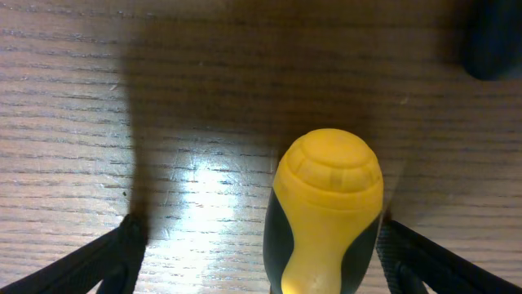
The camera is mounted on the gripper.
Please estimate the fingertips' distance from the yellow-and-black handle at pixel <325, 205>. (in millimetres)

~46 mm

